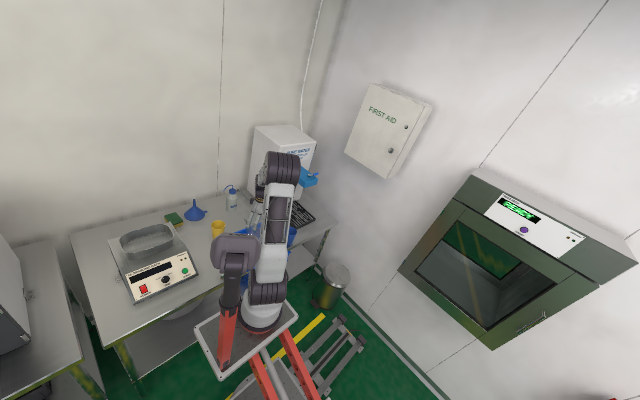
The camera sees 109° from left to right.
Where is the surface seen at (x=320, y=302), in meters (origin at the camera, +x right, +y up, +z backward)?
(0.004, -0.893, -2.015)

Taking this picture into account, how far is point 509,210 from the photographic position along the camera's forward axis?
1006 millimetres

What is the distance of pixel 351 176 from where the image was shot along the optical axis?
1.80 metres

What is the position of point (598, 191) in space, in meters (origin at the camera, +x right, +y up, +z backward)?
(1.167, 0.036, -0.969)

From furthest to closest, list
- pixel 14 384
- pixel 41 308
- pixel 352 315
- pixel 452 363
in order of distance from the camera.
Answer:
pixel 352 315 → pixel 452 363 → pixel 41 308 → pixel 14 384

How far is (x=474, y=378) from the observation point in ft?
5.10

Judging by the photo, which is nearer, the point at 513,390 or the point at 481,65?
the point at 481,65

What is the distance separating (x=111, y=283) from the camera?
3.301 feet

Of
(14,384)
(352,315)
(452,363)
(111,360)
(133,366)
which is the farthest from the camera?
(352,315)

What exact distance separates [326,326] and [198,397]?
967mm

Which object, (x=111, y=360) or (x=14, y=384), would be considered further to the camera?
(x=111, y=360)

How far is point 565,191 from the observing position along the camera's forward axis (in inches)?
40.74

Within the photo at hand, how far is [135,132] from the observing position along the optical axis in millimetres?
1093

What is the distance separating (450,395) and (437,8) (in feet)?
8.23

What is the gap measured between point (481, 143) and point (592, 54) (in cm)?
45.9

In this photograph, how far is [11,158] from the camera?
0.87 m

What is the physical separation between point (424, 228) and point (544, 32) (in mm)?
1070

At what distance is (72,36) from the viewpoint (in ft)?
2.63

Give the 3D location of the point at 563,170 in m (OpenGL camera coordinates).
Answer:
(1.076, 0.130, -1.022)

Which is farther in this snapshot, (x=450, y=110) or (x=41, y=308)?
(x=450, y=110)

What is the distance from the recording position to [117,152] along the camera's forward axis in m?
1.09

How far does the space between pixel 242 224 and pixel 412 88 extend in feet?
4.34

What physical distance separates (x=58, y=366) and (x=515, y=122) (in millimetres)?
2030
